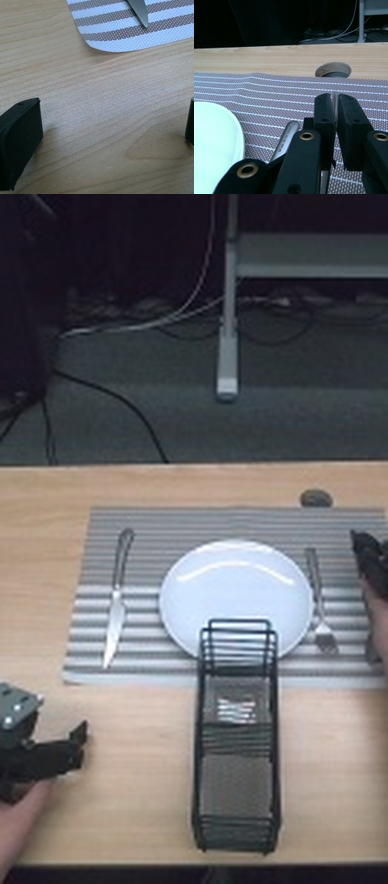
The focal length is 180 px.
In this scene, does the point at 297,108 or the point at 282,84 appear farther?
the point at 282,84

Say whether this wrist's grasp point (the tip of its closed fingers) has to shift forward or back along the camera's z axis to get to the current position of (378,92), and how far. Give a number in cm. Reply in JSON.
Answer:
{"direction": "forward", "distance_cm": 7.4}

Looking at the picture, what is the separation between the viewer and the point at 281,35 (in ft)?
4.726

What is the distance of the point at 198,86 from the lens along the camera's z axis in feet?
0.982

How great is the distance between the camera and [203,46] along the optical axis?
1.395 m

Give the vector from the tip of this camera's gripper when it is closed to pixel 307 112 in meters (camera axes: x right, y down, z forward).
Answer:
(-0.008, 0.011, 0.081)

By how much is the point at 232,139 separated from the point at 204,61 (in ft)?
0.821

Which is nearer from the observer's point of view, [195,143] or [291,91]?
[195,143]

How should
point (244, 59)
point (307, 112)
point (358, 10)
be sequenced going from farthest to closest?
1. point (358, 10)
2. point (244, 59)
3. point (307, 112)

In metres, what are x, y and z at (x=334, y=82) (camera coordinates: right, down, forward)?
(0.055, -0.018, 0.217)

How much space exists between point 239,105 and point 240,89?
3.7cm

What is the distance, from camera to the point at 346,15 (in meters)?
1.638

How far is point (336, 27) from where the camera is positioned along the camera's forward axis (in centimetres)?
175.8

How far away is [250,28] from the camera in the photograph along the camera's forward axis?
1392mm

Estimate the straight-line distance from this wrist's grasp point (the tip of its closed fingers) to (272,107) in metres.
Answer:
0.113

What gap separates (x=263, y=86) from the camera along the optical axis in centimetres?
25.0

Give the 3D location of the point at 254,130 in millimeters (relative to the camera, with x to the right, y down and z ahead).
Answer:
(-37, 35, 193)

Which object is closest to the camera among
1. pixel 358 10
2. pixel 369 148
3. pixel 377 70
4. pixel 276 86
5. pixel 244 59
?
pixel 369 148

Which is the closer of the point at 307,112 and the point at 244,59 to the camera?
the point at 307,112

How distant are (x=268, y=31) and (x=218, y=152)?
1352 mm

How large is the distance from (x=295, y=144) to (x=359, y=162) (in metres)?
0.031

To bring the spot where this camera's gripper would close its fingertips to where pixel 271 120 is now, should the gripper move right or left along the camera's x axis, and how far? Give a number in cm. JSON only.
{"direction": "left", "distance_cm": 4.7}

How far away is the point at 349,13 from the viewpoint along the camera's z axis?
5.280 ft

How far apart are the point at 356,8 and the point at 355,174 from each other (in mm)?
1739

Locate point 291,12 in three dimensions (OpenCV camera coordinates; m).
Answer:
(0.008, -0.740, 1.553)

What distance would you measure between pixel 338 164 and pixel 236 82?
0.667 feet

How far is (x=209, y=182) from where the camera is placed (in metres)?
0.155
